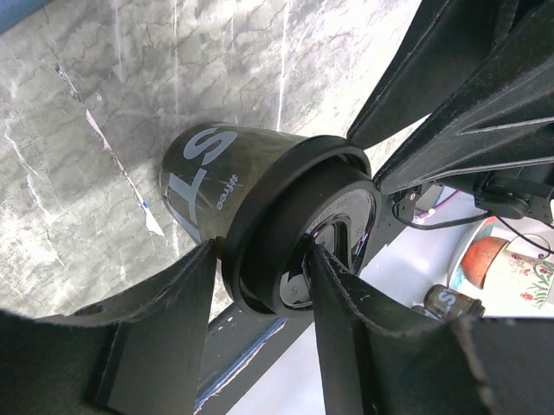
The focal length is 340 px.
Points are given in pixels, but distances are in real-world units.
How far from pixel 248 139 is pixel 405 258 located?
0.474 m

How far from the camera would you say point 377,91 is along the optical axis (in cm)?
14.4

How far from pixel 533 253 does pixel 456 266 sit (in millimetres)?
167

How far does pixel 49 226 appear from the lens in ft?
0.550

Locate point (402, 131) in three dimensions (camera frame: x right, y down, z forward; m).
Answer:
(0.141, -0.087, 0.379)

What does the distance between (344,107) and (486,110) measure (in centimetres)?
18.5

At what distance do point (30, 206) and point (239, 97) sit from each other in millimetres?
128

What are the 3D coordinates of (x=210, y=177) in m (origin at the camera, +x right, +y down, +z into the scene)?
(-0.028, -0.014, 0.147)

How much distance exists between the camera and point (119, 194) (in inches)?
7.30

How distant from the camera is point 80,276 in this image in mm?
189

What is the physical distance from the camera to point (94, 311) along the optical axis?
0.073 metres

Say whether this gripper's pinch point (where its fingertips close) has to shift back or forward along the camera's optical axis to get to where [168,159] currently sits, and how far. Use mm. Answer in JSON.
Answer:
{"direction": "forward", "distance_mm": 32}

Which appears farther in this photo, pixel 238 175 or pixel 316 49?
pixel 316 49

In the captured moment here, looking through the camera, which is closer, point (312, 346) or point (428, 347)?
point (428, 347)

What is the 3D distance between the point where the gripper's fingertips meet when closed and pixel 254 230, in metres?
0.027

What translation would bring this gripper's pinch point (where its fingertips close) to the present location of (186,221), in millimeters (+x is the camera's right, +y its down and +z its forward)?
(-37, -12, 12)

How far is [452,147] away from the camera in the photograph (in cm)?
12.9

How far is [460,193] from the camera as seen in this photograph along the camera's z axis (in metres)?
0.578

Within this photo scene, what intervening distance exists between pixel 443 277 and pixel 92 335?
86.6 cm

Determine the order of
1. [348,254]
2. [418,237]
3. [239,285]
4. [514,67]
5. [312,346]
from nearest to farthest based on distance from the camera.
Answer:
[514,67] → [239,285] → [348,254] → [312,346] → [418,237]

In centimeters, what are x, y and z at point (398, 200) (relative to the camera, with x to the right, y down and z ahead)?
(15.2, -1.2, 42.0)

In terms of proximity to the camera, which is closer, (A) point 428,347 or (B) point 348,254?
(A) point 428,347

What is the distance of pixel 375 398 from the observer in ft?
0.195

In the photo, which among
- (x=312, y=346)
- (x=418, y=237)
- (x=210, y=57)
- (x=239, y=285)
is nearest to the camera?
(x=239, y=285)

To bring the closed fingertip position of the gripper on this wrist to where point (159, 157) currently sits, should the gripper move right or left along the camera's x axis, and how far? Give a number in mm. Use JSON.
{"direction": "left", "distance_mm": 61}

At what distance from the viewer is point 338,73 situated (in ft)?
0.877

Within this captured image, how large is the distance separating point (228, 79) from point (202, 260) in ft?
0.420
